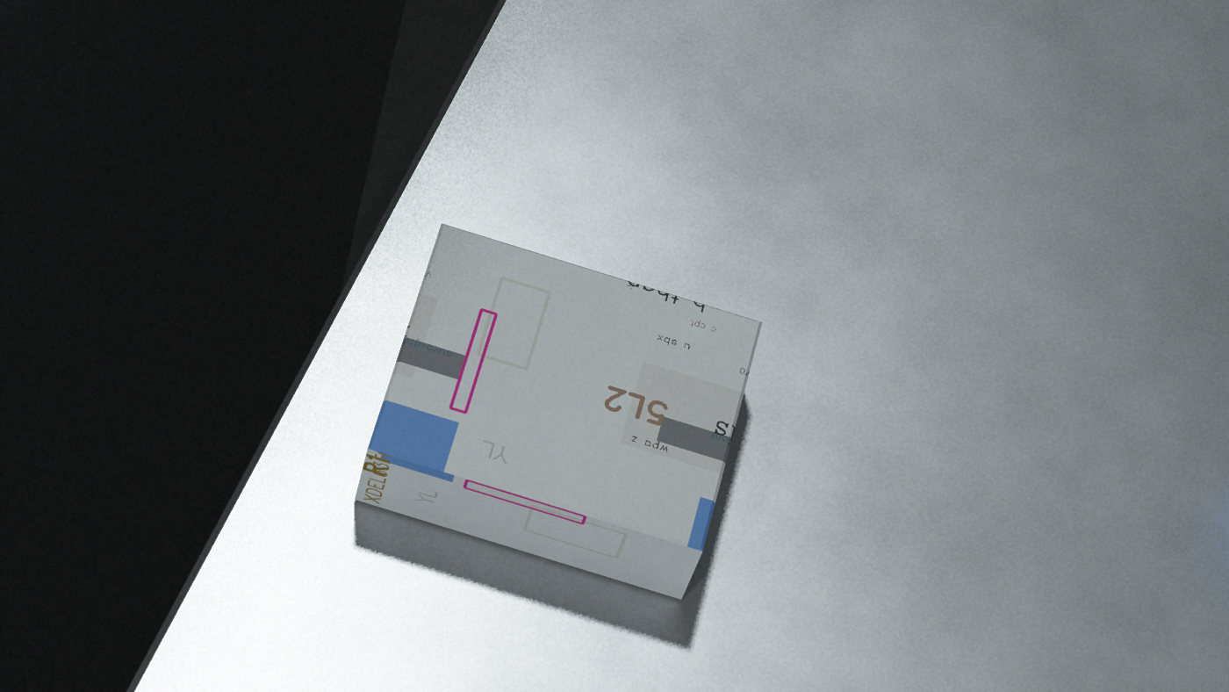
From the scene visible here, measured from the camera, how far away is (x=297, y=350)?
5.482 feet

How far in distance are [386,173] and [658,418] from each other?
3.233 feet

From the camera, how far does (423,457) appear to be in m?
0.824

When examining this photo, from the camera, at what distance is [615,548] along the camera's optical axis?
0.834 meters

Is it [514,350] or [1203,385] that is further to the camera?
[1203,385]

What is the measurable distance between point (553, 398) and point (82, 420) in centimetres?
41.3

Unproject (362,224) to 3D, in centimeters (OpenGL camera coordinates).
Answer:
(-12.9, 6.2, -179.3)

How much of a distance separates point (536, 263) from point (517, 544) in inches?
2.74

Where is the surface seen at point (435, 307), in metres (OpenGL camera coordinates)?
(-0.043, 0.009, -0.846)

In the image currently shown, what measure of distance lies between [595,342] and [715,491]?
4.8 centimetres

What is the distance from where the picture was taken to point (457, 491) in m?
0.829

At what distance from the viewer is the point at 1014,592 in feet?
2.841

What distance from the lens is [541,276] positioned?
856mm

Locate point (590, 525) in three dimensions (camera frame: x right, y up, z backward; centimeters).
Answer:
(-0.6, -4.2, -82.8)

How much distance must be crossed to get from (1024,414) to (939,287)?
0.041 meters

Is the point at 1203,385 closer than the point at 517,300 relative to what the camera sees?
No

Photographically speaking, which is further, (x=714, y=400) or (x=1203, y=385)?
(x=1203, y=385)

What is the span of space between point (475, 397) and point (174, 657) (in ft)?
0.308

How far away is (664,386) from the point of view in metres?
0.846

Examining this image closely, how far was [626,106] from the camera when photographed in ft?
3.020

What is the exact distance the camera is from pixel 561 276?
33.74 inches
